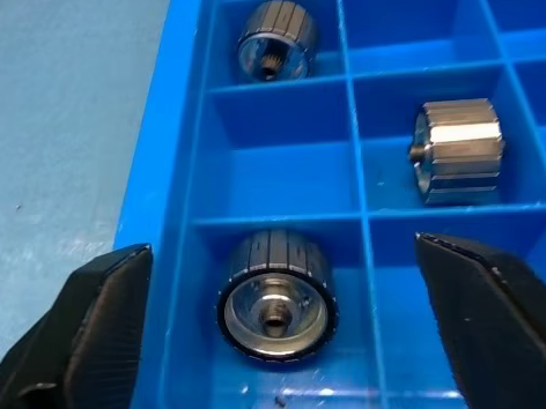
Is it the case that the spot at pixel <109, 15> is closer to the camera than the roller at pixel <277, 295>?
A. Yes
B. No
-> B
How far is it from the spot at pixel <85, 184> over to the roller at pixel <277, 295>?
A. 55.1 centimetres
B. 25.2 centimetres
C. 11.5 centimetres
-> C
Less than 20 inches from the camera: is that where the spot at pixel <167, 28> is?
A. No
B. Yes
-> B
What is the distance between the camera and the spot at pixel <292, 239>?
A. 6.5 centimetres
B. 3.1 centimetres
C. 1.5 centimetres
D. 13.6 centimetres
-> D
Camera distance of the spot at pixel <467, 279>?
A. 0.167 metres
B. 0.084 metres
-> B
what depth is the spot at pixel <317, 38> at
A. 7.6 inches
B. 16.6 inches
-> A
